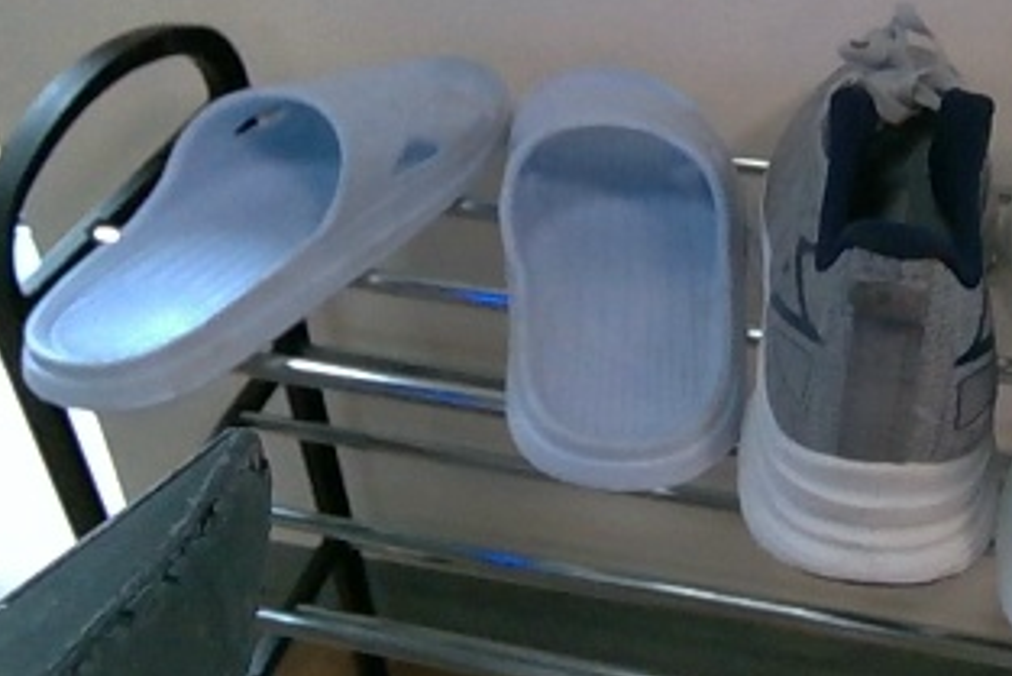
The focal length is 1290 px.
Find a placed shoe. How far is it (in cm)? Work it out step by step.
Location: (868, 428)
Endpoints: (768, 291), (985, 296)
Apparent size = sqrt((985 - 768)**2 + (296 - 291)**2) = 217 px
Real size ~ 6.6 cm
Depth = focal length * real size / apparent size = 1290 * 6.6 / 217 = 39.2 cm
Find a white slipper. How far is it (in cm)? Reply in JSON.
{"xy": [240, 237], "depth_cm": 46.9}
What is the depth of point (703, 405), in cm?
45.4
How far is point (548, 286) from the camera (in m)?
0.50
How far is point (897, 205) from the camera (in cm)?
40.8
